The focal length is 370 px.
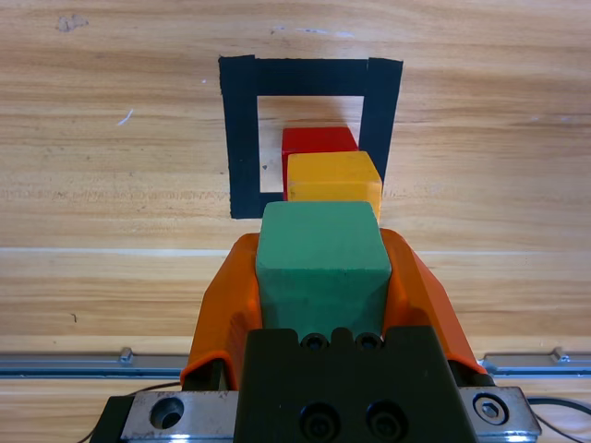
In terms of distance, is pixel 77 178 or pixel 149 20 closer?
pixel 149 20

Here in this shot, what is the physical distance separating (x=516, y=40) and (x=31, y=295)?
14.87 inches

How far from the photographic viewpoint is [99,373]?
315mm

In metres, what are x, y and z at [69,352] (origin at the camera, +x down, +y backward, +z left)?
(0.115, -0.322, 0.201)

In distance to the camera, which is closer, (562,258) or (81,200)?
(81,200)

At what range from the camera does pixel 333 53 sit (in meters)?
0.200

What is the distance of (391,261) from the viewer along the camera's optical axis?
0.112 meters

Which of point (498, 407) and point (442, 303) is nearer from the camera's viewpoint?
point (498, 407)

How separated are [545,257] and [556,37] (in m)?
0.158

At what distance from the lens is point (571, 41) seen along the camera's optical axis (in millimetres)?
198

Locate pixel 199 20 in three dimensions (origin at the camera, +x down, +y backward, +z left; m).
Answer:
(-0.108, -0.190, 0.050)

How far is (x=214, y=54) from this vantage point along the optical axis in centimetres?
19.9

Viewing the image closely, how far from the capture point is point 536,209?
25.3 cm

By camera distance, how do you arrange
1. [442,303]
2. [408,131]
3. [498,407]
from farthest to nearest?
1. [408,131]
2. [442,303]
3. [498,407]

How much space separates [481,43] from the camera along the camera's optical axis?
0.198m

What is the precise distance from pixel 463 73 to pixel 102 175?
230mm

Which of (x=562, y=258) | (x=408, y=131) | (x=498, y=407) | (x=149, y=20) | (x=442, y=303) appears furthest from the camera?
(x=562, y=258)

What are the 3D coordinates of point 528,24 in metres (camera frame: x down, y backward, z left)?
(-0.108, -0.193, -0.126)

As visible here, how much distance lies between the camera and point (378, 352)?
72mm

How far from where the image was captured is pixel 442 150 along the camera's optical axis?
0.753 feet

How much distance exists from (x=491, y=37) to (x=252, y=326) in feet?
0.660

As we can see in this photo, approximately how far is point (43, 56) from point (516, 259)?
1.114ft

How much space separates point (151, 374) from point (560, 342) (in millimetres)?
366
